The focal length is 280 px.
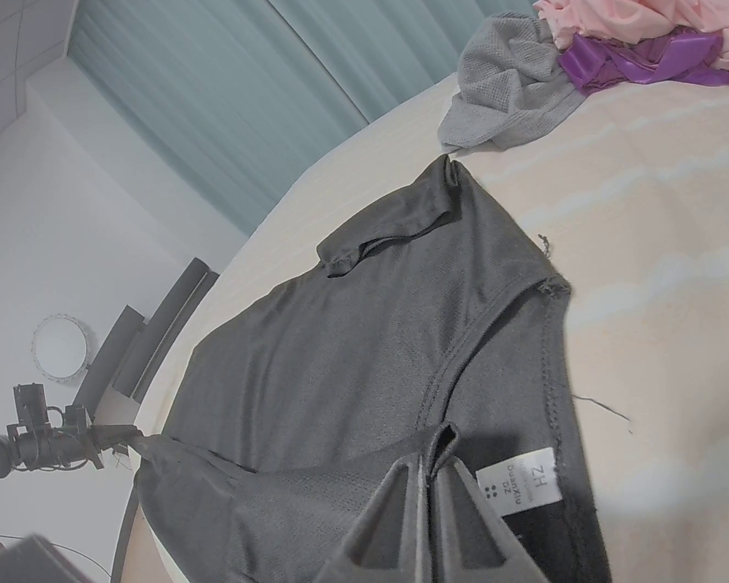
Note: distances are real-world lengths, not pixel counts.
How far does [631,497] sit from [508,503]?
0.137 feet

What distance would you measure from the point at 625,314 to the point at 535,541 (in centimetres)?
9.3

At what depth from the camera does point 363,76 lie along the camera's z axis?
1.26 m

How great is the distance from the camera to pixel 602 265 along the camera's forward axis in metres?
0.10

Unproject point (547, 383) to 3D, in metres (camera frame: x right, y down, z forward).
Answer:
(0.070, 0.035, 0.092)

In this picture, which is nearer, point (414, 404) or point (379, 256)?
point (414, 404)

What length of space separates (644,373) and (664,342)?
0.59 inches

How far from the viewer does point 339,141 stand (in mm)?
1594

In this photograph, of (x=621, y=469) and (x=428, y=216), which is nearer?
(x=621, y=469)

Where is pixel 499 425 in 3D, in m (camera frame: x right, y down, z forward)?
(0.051, 0.053, 0.096)

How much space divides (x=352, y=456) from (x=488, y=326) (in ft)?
0.31

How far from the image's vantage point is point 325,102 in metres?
1.44

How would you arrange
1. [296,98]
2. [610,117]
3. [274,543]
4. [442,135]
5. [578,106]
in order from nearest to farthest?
[274,543] < [610,117] < [578,106] < [442,135] < [296,98]

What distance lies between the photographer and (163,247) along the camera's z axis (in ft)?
7.10

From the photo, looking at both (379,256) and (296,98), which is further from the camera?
(296,98)

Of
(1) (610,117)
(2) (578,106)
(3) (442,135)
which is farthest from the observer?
(3) (442,135)

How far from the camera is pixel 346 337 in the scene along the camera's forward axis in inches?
7.80

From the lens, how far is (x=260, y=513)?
14.0cm

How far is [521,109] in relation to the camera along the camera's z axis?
208 millimetres

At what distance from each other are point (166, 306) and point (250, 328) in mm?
2203

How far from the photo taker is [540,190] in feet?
0.54

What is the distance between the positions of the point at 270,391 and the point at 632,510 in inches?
9.36

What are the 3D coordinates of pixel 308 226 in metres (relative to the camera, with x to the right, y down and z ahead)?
(-0.103, -0.116, 0.518)
